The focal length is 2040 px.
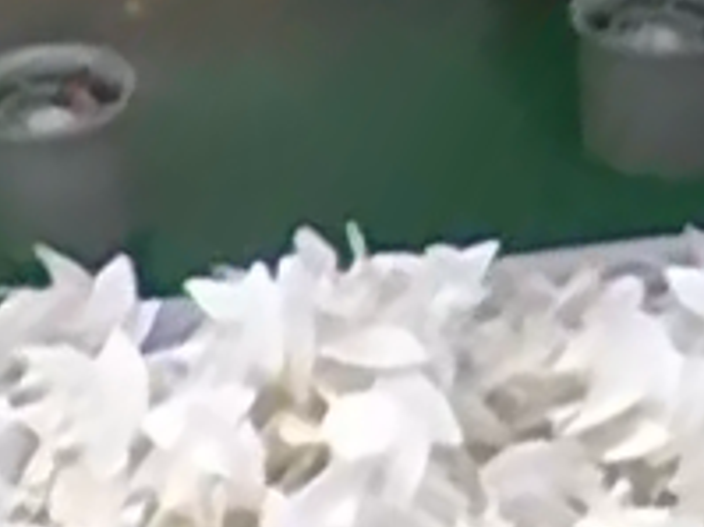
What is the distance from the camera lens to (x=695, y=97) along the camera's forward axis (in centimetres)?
67.4

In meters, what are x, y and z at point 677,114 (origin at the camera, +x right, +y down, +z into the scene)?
(0.109, -0.050, 0.681)

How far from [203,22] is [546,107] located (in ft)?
0.58

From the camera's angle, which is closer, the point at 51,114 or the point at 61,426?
the point at 61,426

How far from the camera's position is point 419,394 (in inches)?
19.12

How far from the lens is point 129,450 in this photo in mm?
481

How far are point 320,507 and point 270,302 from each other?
0.05 metres

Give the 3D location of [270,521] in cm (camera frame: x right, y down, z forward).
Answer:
(-1.9, 6.0, 47.4)

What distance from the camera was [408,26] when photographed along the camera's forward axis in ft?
3.11

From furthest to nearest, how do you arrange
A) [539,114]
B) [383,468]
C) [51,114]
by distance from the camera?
1. [539,114]
2. [51,114]
3. [383,468]

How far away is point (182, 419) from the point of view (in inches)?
18.34

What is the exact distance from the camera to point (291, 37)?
0.93 metres

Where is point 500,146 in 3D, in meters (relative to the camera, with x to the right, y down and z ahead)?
(0.073, -0.057, 0.998)

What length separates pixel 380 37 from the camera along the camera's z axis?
93.6cm

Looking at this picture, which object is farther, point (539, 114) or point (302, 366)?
point (539, 114)

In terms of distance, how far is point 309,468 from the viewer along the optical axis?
484 mm

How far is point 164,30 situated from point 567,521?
498mm

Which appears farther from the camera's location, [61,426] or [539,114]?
[539,114]

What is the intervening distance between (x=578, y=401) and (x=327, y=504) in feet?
0.22

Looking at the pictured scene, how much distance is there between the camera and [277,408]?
19.97 inches

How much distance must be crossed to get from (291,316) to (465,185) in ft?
1.74

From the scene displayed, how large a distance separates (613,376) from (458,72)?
19.74 inches

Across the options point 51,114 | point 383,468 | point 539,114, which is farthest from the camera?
point 539,114
